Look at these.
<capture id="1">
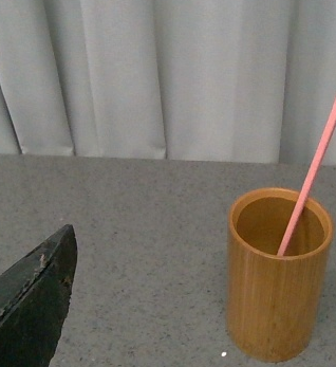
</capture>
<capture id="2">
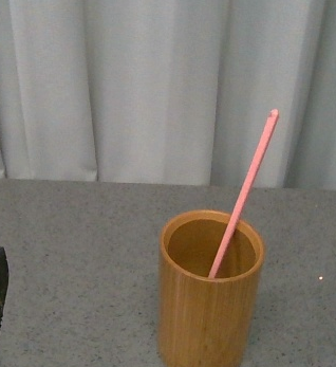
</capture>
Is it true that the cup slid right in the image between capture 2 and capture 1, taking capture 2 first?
Yes.
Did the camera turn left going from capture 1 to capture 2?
No.
